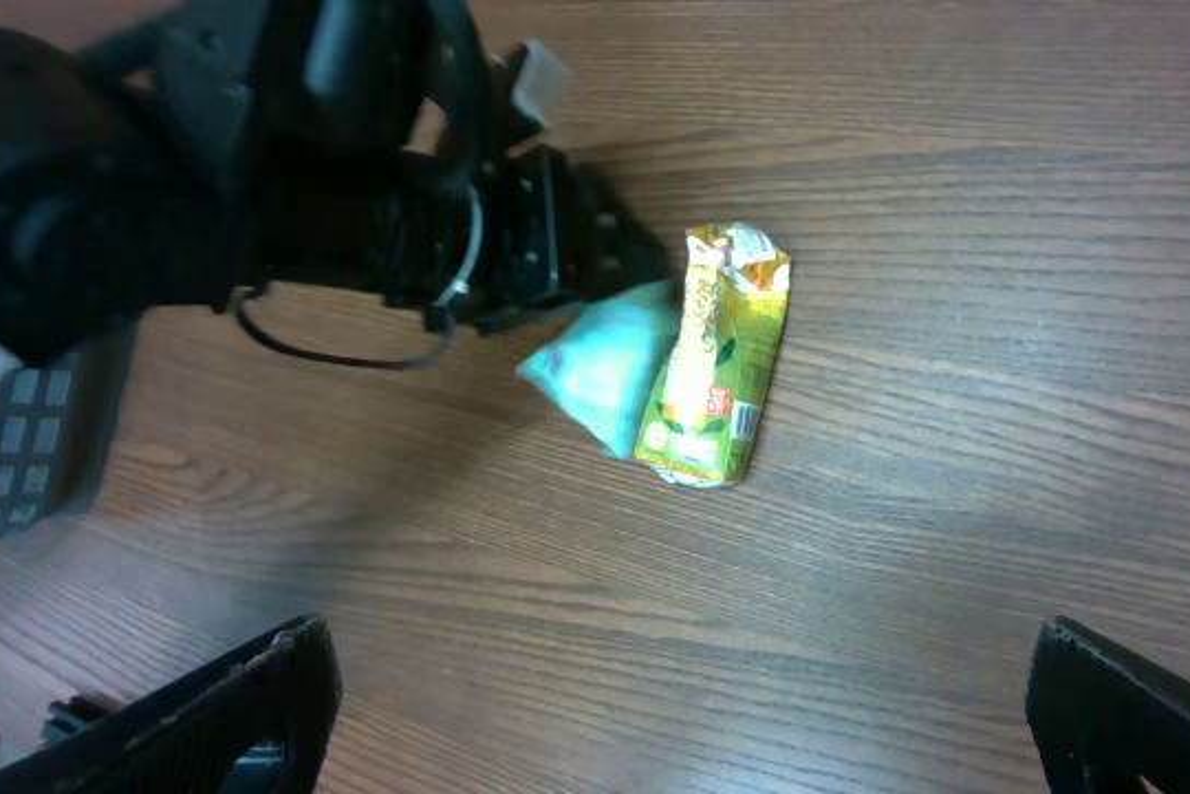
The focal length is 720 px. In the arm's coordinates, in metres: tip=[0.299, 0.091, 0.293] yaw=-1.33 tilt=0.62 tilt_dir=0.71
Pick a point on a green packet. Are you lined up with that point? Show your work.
Green packet: pixel (697, 431)
Going straight down, the gripper lands at: (857, 521)
Error right in the image ≈ -0.076 m
Error up in the image ≈ 0.046 m
Image right, in the arm's axes = (cos(yaw), sin(yaw)) = (cos(-1.33), sin(-1.33)) = (0.238, -0.971)
Image up, in the arm's axes = (-sin(yaw), cos(yaw)) = (0.971, 0.238)
Move = error right * image right + error up * image up = -0.076 * (0.238, -0.971) + 0.046 * (0.971, 0.238) = (0.027, 0.085) m
Goal = tip + move = (0.299, 0.091) + (0.027, 0.085) = (0.326, 0.176) m
Distance to move = sqrt(0.027^2 + 0.085^2) = 0.089 m
Lined up (within 0.02 m)? 0.089 >= 0.02, so no
